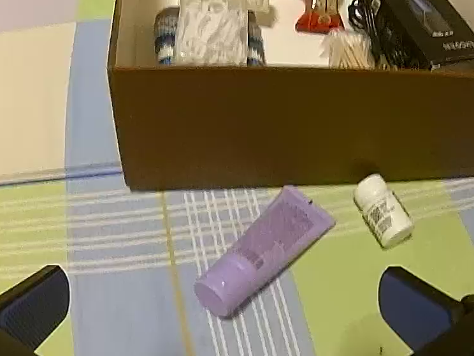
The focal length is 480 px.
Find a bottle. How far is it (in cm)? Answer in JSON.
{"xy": [376, 203], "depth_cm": 31.7}
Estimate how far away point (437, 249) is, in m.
0.322
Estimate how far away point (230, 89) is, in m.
0.254
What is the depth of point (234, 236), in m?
0.321
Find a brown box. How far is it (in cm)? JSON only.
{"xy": [281, 122], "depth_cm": 28.0}
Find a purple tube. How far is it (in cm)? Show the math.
Pixel: (292, 223)
Opposite edges: (241, 235), (279, 272)
Size in the image = sqrt((279 - 241)^2 + (272 - 235)^2) = 53 px
Actual size ≈ 3.4 cm
Distance = focal length * actual size / size in the image = 480 * 3.4 / 53 = 30.8 cm
